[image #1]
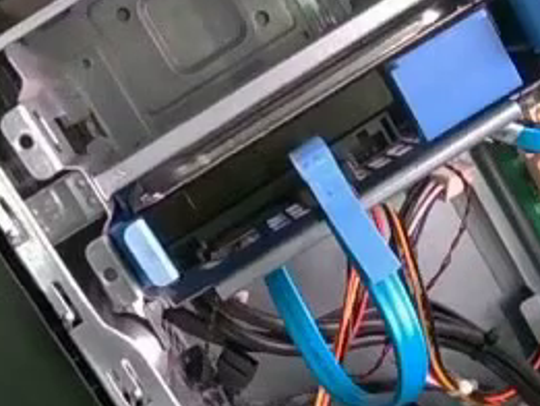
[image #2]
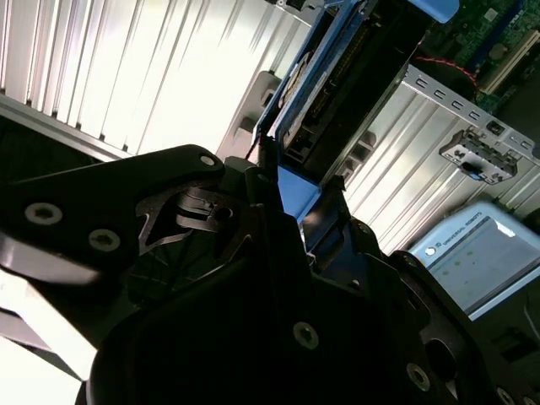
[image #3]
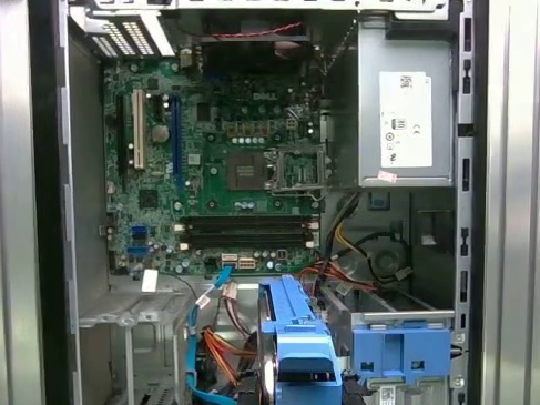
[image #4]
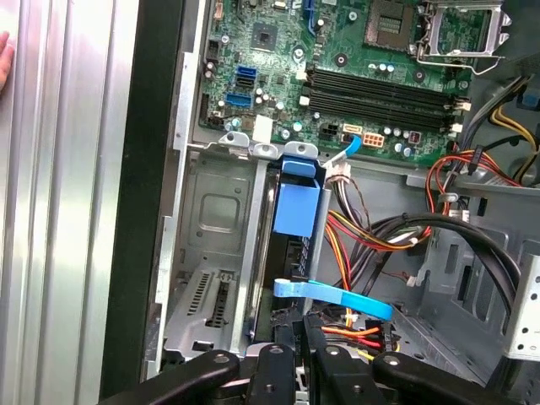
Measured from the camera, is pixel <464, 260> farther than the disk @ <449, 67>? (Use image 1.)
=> yes
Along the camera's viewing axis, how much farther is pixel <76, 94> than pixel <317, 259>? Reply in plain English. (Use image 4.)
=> Roughly 4.8 inches farther from the camera.
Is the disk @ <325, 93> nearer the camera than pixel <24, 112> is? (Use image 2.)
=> yes
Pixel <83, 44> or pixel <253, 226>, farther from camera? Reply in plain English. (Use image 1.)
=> The farther one is pixel <83, 44>.
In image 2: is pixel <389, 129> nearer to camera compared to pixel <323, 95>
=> no
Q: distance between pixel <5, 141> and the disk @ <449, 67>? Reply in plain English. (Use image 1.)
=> That's roughly 4.1 inches.
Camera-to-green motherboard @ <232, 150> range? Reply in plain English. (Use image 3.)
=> I'd say 19.6 inches.
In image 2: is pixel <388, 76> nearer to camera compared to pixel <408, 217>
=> yes
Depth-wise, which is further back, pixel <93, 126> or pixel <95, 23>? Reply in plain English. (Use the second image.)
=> Pixel <93, 126> is the more distant one.
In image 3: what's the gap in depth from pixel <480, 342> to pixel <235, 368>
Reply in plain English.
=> Something like 3.8 inches.
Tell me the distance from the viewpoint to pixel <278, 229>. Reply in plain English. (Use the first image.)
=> Depth: 7.9 inches.
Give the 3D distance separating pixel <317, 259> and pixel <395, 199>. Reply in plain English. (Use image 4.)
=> Roughly 7.2 inches in a straight line.
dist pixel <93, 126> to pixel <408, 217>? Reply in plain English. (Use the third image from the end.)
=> Straight line: 21.8 inches.
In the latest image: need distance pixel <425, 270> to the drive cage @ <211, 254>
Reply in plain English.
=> That's roughly 7.8 inches.
